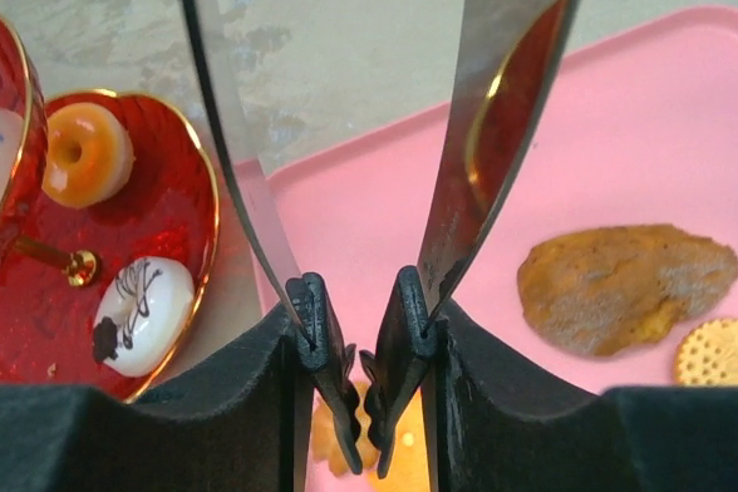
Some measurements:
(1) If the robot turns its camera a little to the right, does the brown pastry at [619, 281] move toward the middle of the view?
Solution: yes
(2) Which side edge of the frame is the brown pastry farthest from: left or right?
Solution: left
